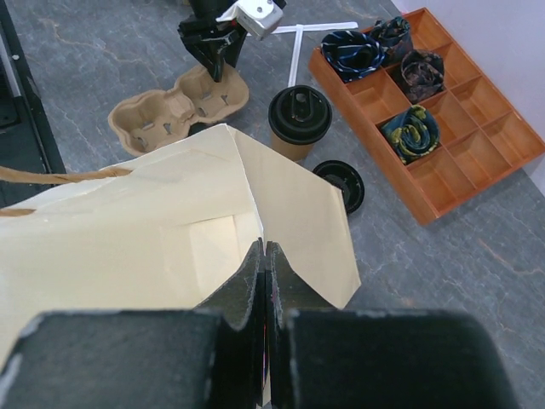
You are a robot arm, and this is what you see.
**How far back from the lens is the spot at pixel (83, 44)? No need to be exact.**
57 centimetres

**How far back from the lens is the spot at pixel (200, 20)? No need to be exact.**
43 centimetres

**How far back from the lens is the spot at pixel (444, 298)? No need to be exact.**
49 centimetres

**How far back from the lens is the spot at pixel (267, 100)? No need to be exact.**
58 centimetres

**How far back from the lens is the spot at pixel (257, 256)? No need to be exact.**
13 centimetres

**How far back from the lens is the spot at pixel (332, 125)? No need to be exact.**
58 centimetres

